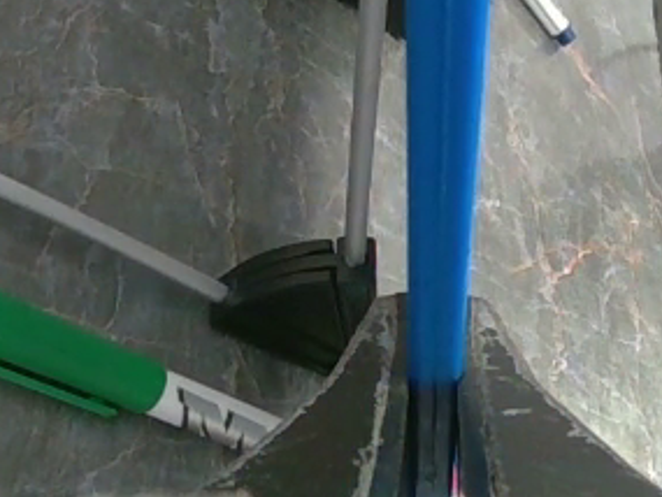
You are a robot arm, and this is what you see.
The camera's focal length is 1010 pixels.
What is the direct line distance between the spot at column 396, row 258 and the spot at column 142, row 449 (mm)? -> 113 millimeters.
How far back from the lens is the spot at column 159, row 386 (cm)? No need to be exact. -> 22 centimeters.
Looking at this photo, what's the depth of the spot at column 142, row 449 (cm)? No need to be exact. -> 22 centimeters.
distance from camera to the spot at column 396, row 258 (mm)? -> 307 millimeters.
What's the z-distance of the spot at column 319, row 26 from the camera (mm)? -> 338 millimeters.
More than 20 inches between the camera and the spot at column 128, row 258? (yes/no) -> No.
